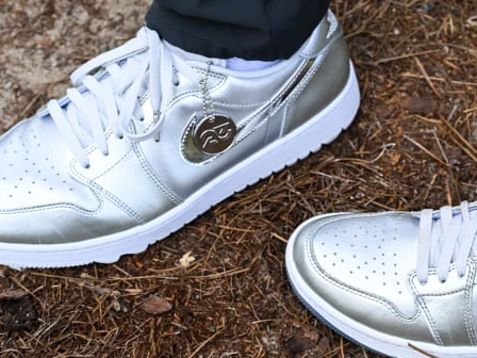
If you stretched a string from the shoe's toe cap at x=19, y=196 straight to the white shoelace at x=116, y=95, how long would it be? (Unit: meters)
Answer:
About 0.094 m.
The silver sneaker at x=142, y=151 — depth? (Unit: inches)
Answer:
About 28.6 in.
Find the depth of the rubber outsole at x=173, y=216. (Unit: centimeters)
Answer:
About 75.2 cm.
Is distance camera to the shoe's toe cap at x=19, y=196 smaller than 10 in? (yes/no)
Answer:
No.
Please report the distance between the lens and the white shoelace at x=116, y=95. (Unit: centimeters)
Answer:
About 73.0 cm.
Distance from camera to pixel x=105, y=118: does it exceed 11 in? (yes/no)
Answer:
Yes.
